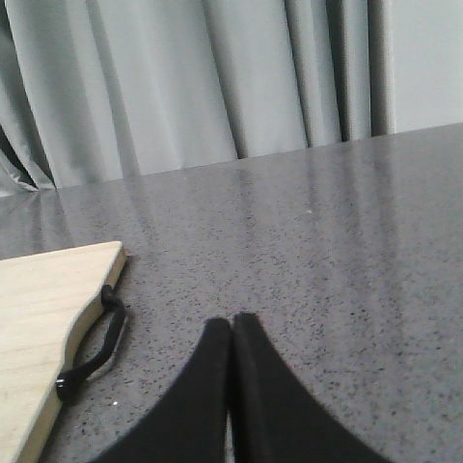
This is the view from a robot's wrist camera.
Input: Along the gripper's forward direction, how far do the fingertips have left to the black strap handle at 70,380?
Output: 116 millimetres.
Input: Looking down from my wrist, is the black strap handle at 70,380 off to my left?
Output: Yes.
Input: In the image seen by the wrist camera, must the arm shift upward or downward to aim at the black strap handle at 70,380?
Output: Down.
